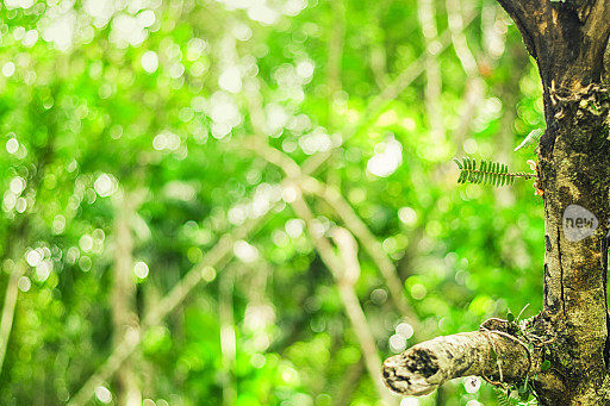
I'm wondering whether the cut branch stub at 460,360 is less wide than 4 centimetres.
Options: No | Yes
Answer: No
